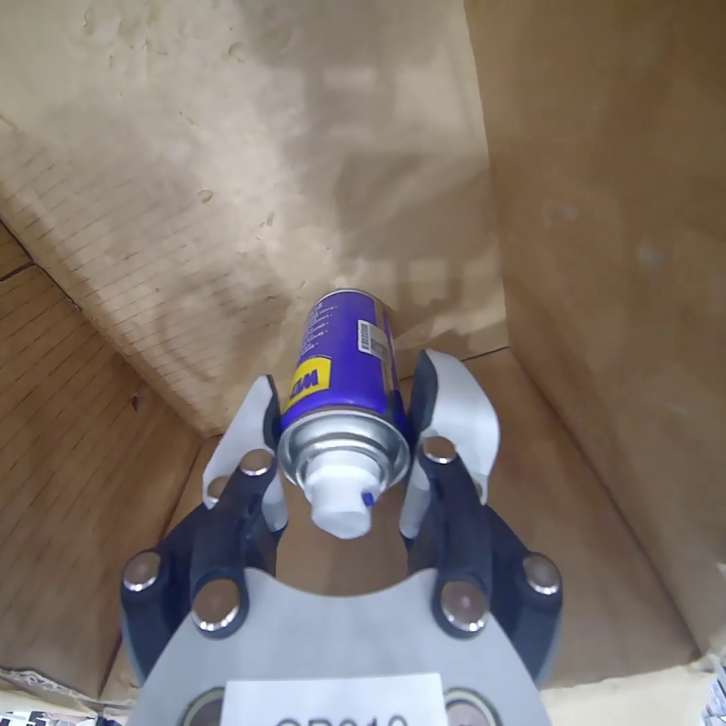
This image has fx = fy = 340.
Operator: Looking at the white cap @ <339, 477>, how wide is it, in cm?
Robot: Around 1.8 centimeters
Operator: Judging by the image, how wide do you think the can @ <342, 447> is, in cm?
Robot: Around 3.9 centimeters
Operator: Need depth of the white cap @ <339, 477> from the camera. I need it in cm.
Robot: Around 9.3 centimeters
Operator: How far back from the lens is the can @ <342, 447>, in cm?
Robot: Around 9.8 centimeters
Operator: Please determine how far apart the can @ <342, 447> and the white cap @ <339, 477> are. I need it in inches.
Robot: Around 0.3 inches
